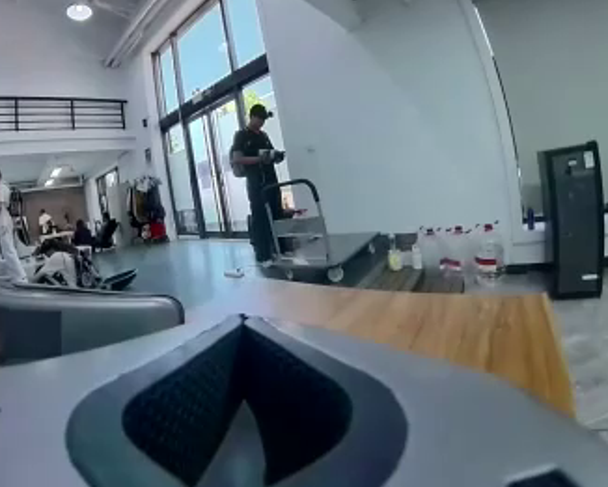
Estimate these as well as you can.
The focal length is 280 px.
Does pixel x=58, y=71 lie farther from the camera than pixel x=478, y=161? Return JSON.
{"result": true}
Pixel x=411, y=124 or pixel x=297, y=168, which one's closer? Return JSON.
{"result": "pixel x=411, y=124"}
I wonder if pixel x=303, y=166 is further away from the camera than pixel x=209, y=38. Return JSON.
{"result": false}
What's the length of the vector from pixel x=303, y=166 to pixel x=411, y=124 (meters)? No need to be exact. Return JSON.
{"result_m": 1.4}
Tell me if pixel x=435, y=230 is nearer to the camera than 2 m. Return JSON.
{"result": false}
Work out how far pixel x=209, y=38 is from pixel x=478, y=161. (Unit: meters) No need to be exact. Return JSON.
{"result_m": 4.7}
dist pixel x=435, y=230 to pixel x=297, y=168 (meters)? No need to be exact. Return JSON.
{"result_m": 1.8}
